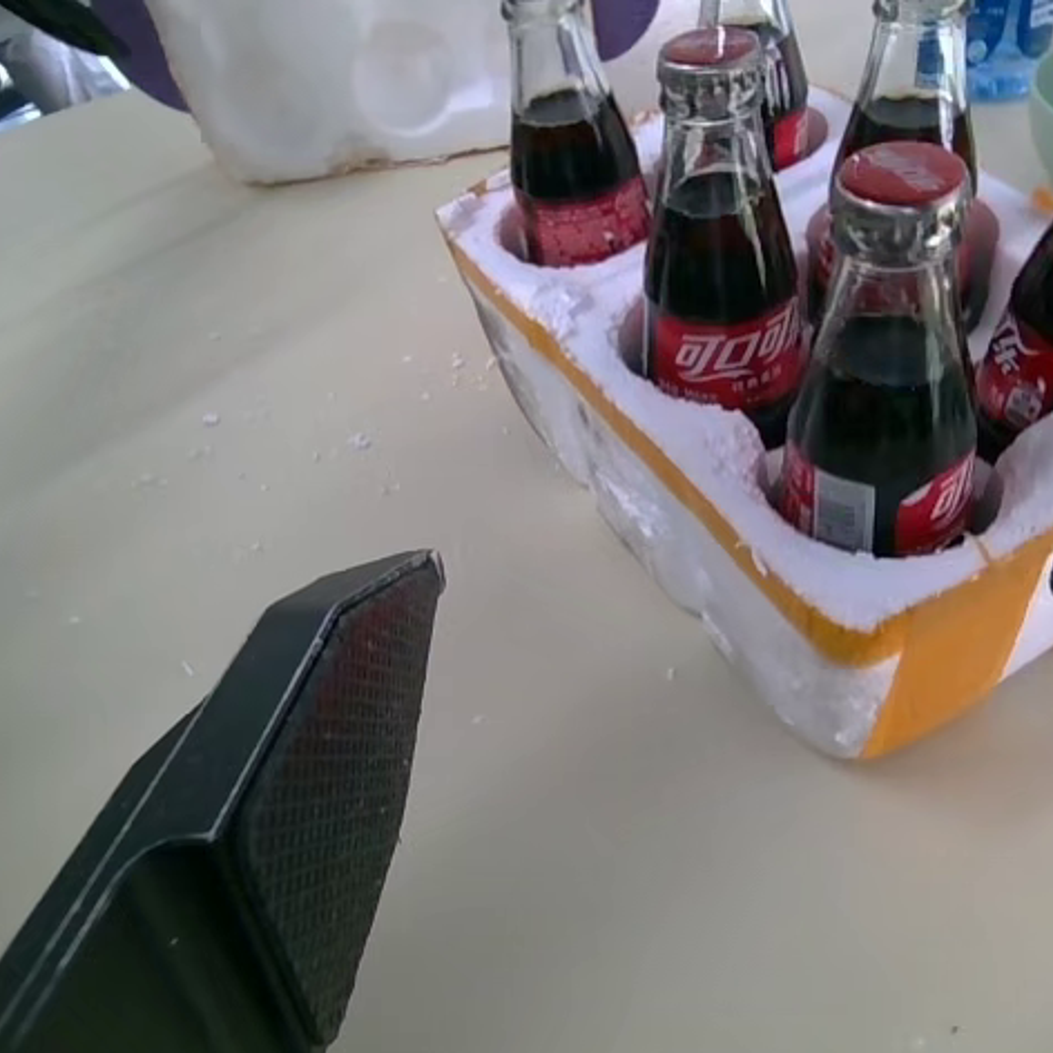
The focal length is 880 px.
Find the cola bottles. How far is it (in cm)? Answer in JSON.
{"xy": [880, 369], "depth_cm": 20.1}
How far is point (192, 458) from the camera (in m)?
0.42
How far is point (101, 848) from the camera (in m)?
0.06
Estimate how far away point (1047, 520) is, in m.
0.22
